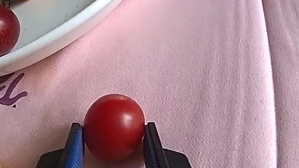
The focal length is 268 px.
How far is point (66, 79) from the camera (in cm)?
17.1
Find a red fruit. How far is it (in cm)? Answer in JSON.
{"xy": [114, 134], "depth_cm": 11.3}
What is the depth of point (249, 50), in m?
0.140
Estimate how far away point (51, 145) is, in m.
0.143
